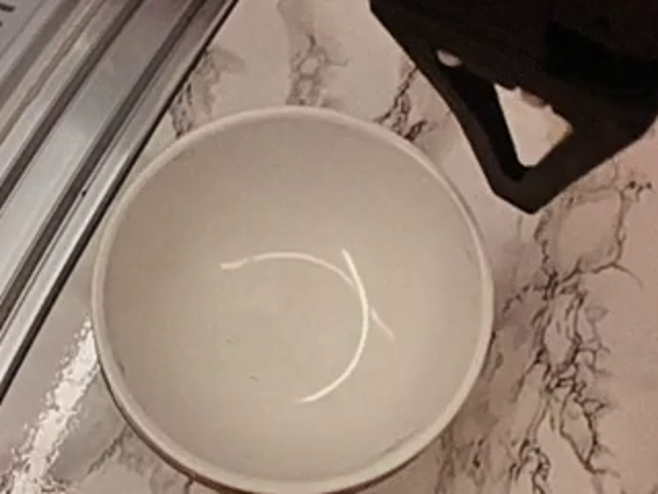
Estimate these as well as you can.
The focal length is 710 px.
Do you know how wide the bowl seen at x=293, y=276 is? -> Around 117 mm.
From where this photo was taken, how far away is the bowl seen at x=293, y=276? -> Around 237 mm.
